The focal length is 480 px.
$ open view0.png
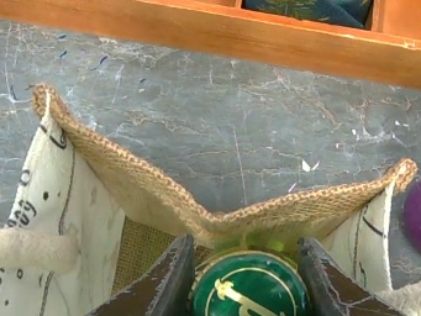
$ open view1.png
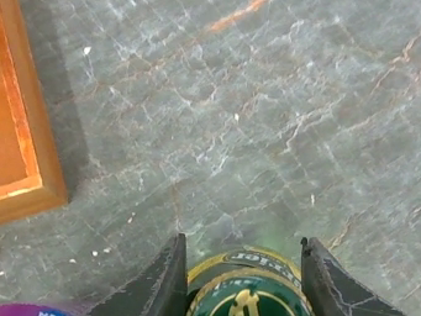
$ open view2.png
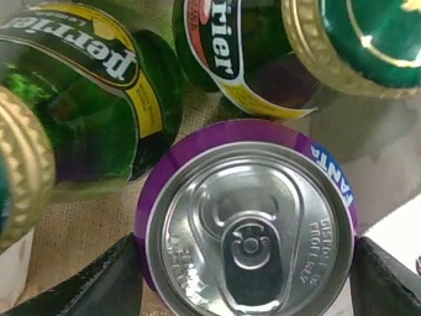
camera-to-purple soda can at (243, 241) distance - 4.9 in
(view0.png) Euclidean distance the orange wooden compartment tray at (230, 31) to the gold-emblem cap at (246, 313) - 9.4 in
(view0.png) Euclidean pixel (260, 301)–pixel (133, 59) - 10.5 in
